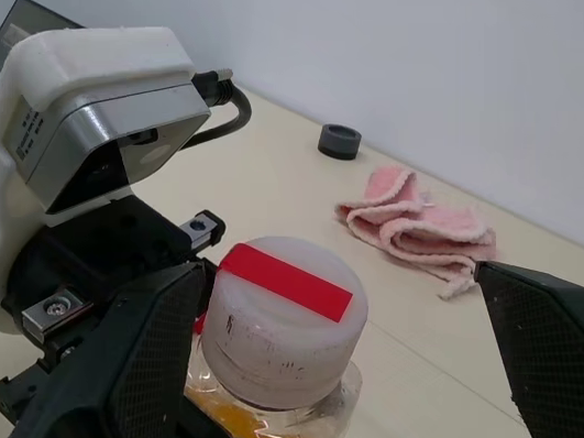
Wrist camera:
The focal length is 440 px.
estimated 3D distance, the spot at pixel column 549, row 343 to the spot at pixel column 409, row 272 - 15 inches
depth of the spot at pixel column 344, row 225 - 20 inches
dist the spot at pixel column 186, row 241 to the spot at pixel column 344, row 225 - 15 inches
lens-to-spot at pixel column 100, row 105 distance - 4 inches
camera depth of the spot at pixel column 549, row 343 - 3 inches
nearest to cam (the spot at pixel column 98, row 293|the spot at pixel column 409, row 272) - the spot at pixel column 98, row 293
